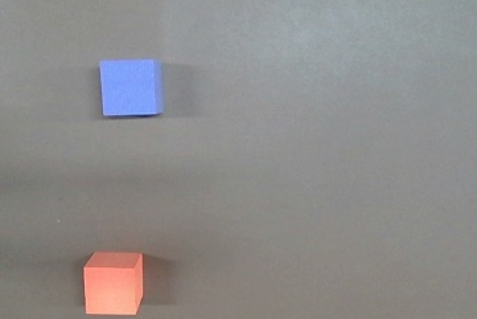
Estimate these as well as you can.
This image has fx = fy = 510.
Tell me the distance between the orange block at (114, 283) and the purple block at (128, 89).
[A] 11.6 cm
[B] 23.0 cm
B
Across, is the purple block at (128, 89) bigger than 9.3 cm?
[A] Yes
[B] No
B
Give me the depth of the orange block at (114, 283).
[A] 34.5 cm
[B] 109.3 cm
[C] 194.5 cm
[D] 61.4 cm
D
